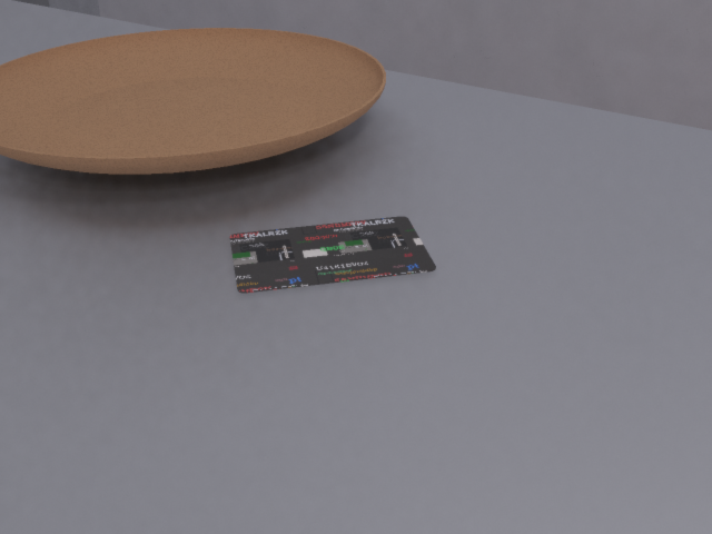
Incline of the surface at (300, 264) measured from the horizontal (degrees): 0
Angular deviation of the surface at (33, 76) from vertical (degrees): 57
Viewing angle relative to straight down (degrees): 60
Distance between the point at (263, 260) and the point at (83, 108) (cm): 25
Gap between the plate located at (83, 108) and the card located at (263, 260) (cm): 5
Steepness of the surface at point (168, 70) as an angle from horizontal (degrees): 18
